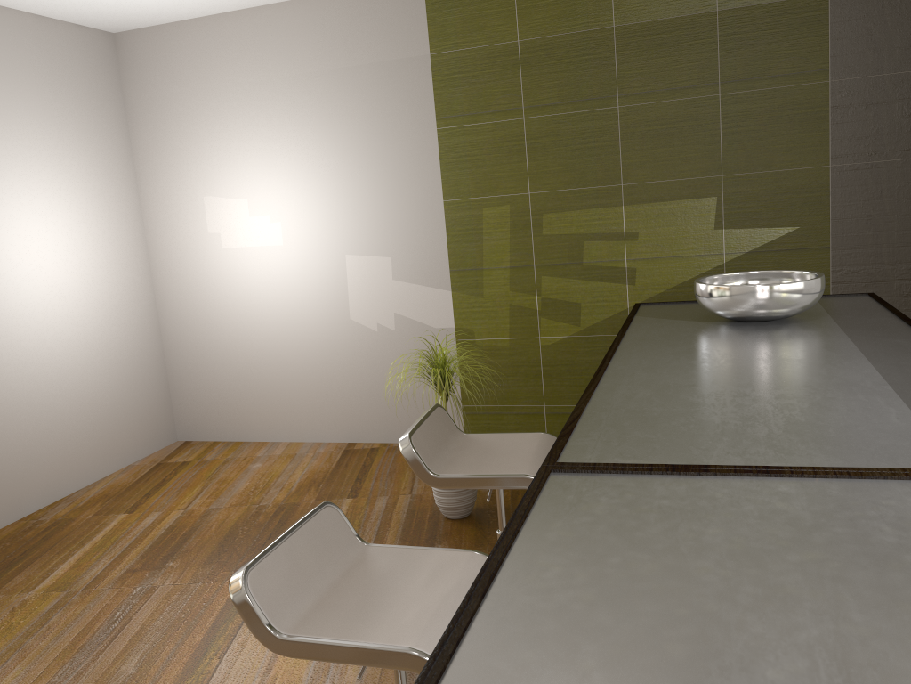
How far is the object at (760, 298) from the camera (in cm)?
202.5
